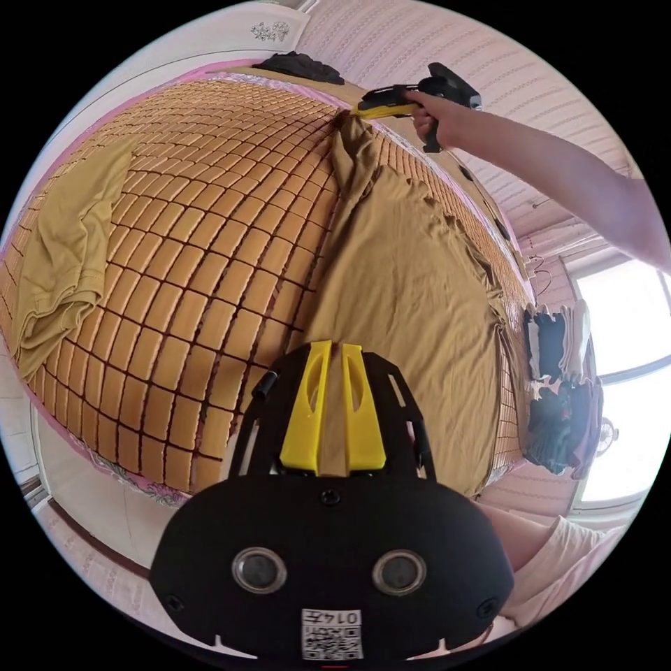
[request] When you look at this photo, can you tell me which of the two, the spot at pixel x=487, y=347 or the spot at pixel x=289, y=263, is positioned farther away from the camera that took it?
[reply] the spot at pixel x=487, y=347
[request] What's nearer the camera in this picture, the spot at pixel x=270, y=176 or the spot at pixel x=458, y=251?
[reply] the spot at pixel x=270, y=176
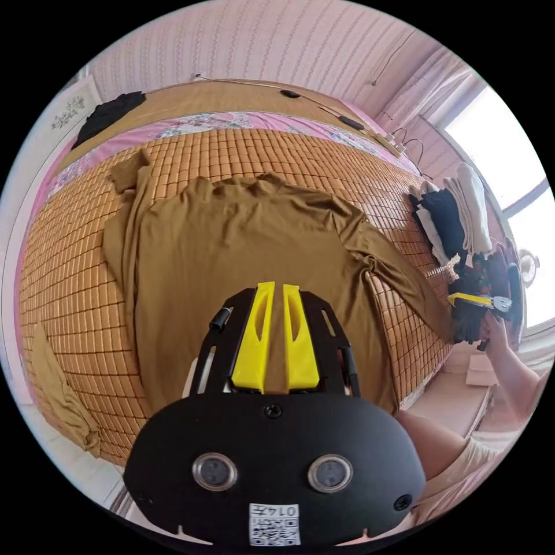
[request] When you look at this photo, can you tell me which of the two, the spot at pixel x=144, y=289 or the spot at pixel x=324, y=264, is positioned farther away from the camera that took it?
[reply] the spot at pixel x=324, y=264
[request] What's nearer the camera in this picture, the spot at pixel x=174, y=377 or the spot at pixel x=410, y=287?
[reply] the spot at pixel x=174, y=377
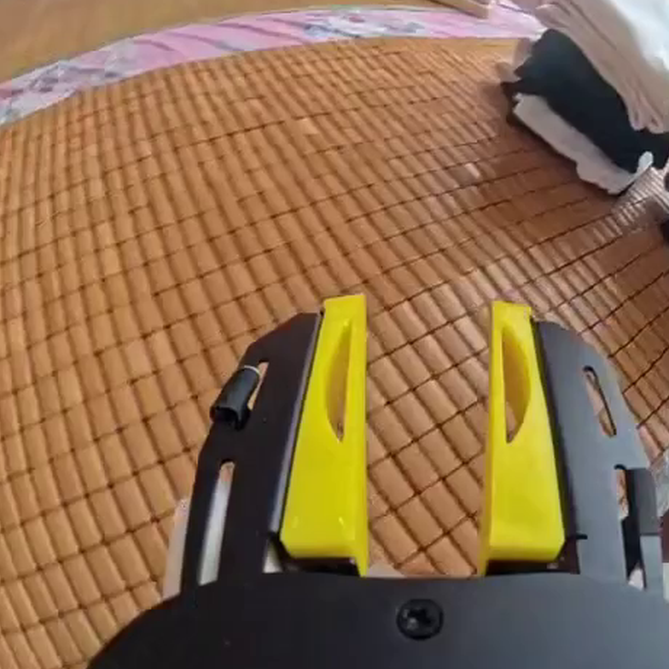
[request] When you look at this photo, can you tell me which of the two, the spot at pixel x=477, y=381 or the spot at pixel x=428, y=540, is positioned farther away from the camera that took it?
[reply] the spot at pixel x=477, y=381
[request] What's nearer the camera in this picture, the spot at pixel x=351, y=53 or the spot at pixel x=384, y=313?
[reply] the spot at pixel x=384, y=313
